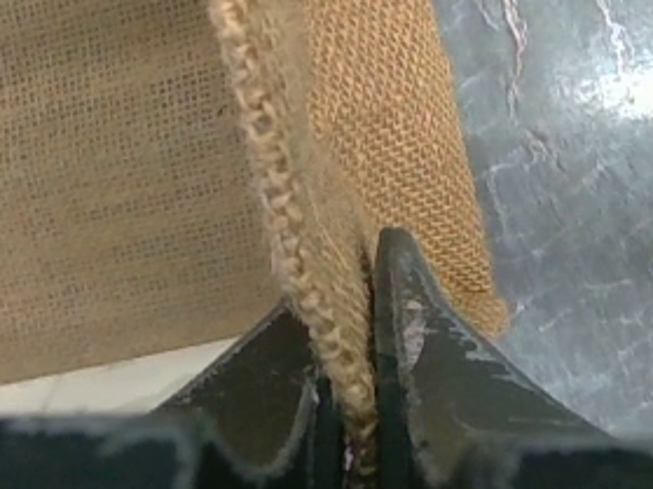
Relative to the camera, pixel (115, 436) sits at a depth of 3.6 cm.
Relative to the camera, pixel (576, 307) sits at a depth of 27.9 cm.
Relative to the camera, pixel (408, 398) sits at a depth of 8.5 cm.
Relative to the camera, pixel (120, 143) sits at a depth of 24.4 cm.
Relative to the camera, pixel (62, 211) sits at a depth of 25.1 cm.
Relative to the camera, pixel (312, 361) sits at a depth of 9.4 cm.
